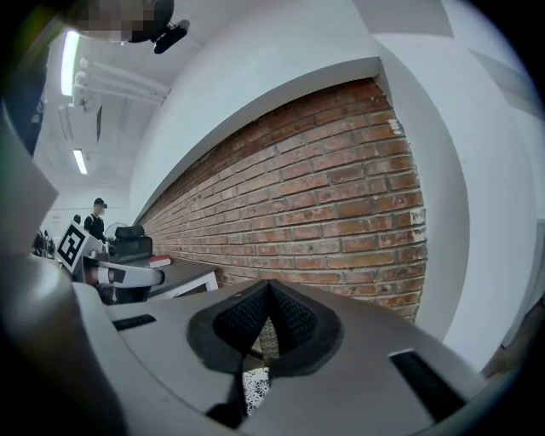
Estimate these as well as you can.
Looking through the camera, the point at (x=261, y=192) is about 555 millimeters away.
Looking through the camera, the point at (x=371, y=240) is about 357 millimeters away.
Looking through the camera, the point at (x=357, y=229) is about 380 millimeters away.
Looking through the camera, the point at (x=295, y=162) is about 473 millimeters away.
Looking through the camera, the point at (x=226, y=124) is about 490 millimeters away.
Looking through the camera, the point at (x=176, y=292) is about 482 millimeters away.
